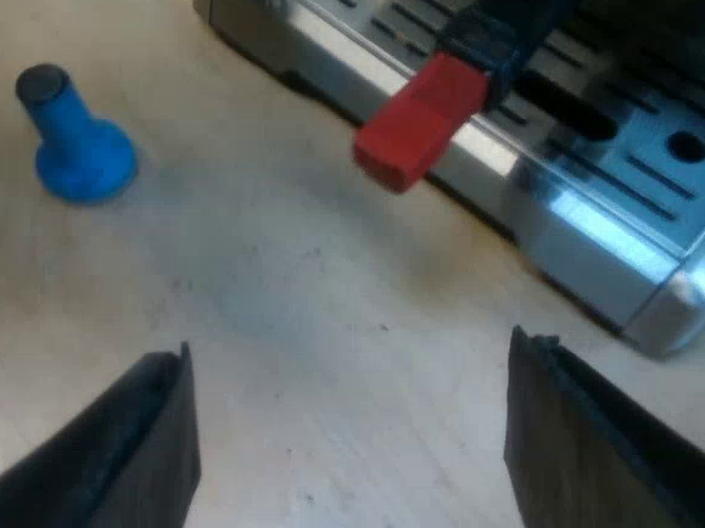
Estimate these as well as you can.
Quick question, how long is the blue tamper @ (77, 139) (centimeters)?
Roughly 7.3 centimeters.
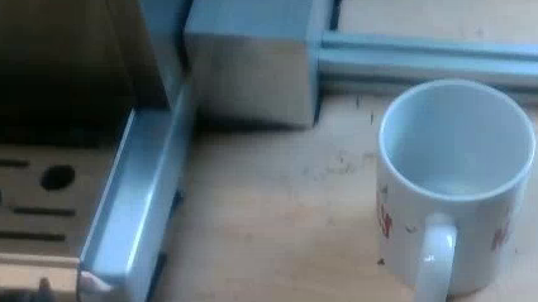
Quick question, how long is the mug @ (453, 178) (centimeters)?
Roughly 12.5 centimeters.
